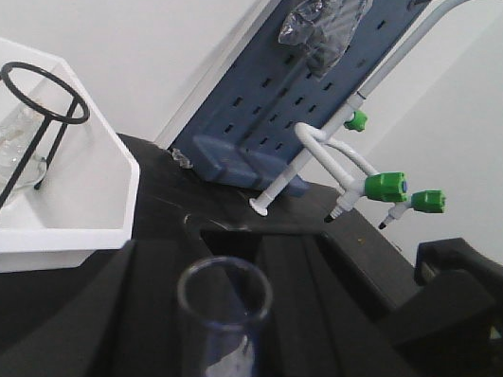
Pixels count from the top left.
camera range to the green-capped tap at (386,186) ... 63.0 centimeters.
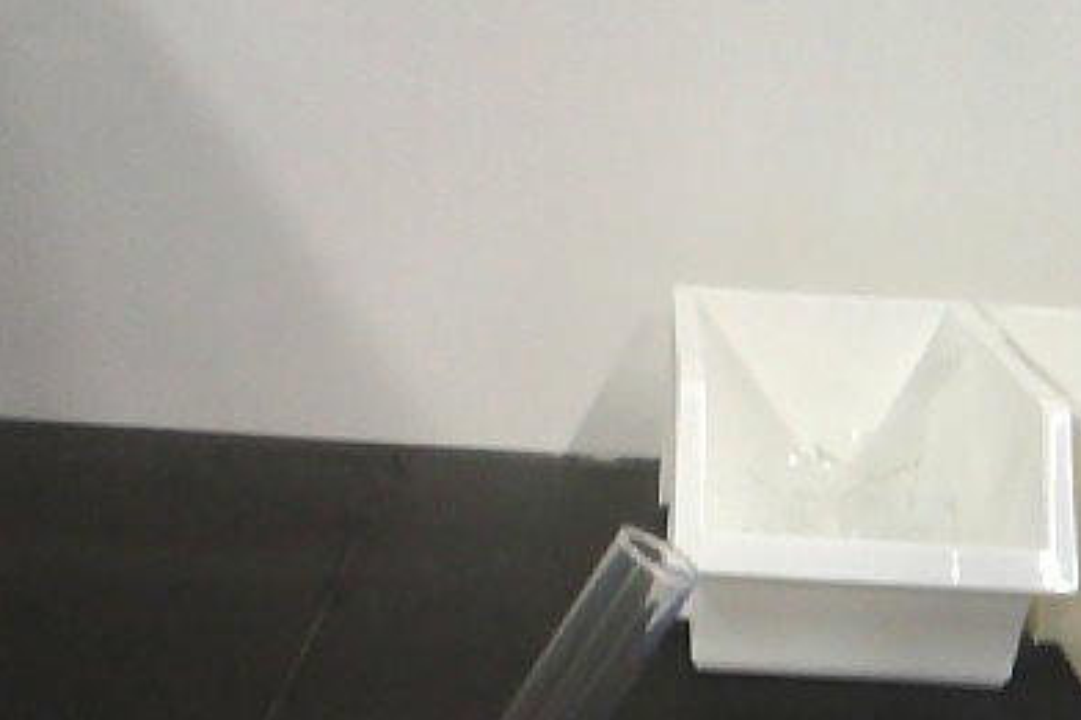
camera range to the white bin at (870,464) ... 70.9 centimeters.
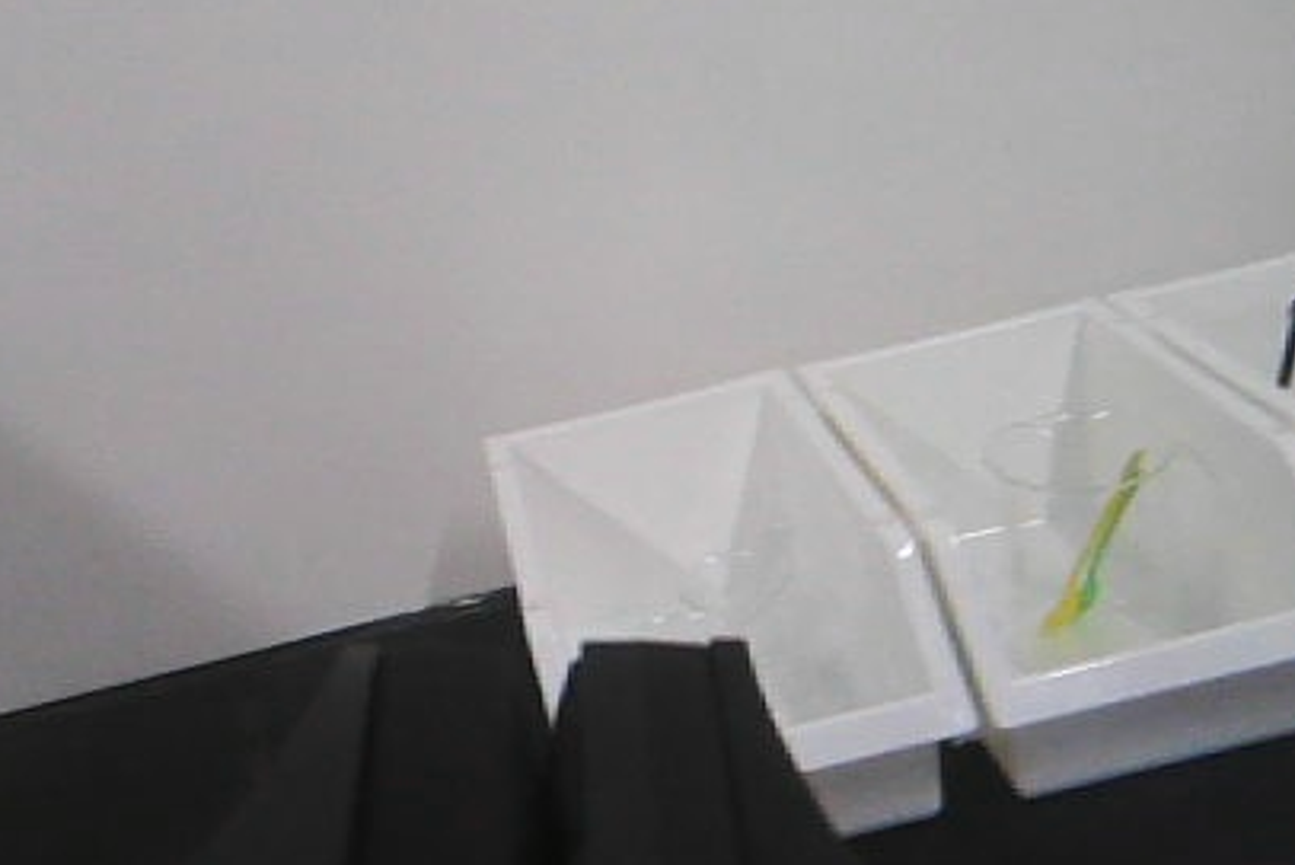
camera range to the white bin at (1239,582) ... 63.8 centimeters.
